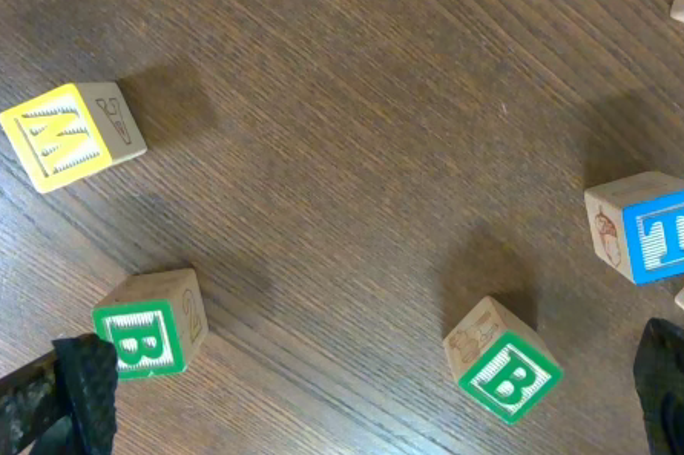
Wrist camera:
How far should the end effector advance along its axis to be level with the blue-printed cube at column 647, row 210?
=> About 8.2 centimeters.
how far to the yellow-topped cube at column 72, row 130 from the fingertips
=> About 13.3 centimeters.
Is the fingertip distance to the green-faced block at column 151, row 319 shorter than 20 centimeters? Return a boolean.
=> True
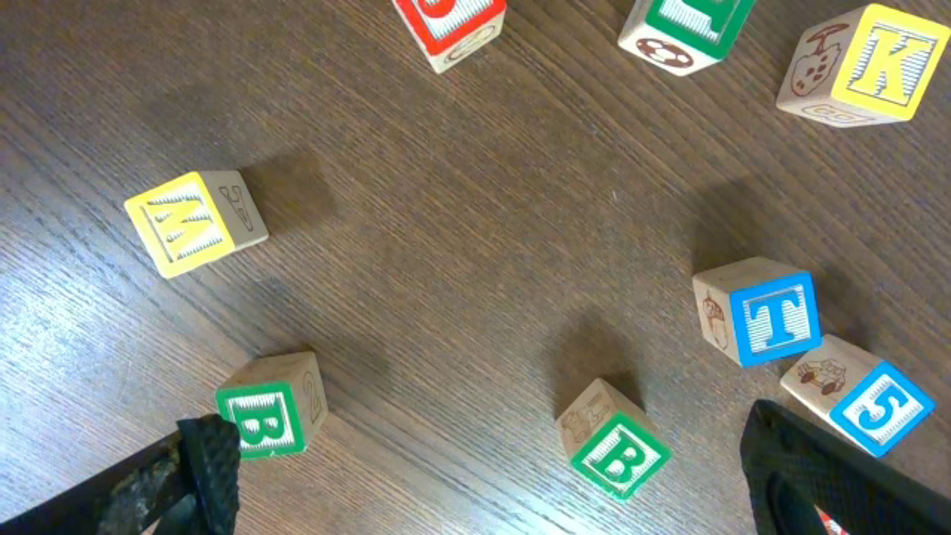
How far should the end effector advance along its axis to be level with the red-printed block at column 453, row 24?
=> About 10.3 centimeters.
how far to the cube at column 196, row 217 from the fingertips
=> About 13.1 centimeters.
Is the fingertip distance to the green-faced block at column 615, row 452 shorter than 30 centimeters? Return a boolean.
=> True
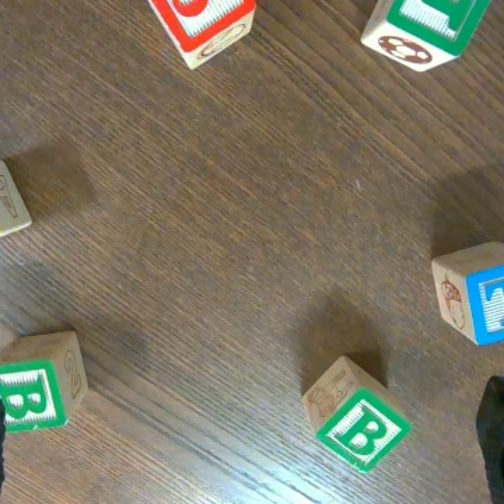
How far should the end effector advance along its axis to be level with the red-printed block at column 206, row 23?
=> About 10.3 centimeters.
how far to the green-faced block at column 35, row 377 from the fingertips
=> About 11.5 centimeters.
